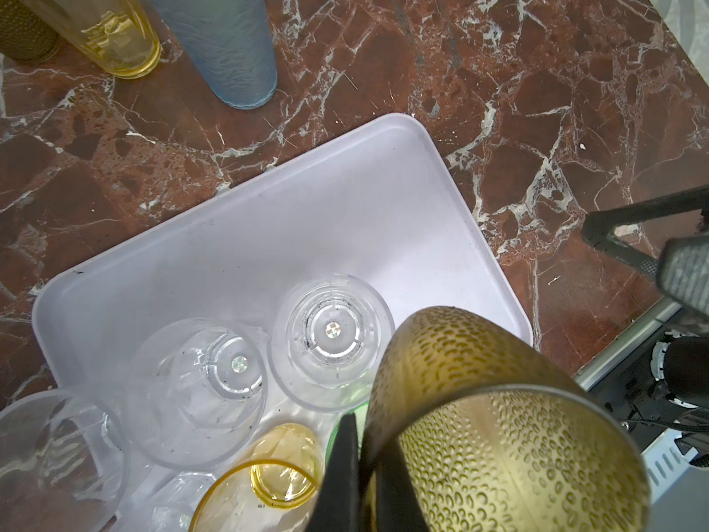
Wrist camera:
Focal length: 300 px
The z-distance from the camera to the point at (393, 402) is 8 centimetres.
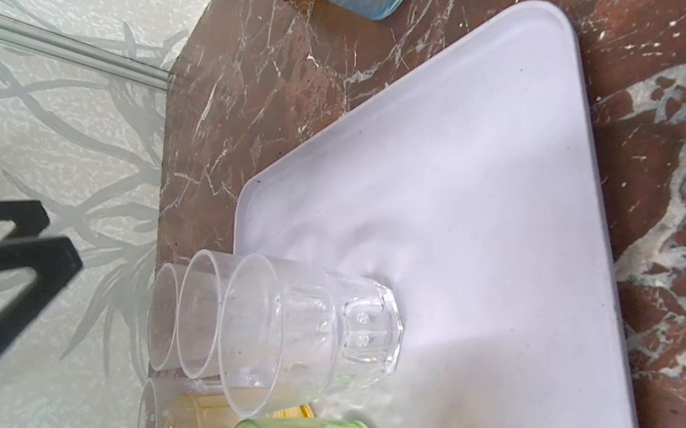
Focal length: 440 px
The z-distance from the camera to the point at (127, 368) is 80 centimetres.
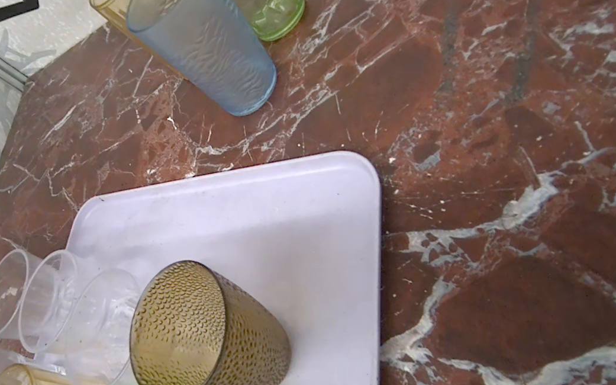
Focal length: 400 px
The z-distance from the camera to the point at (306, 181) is 35 centimetres.
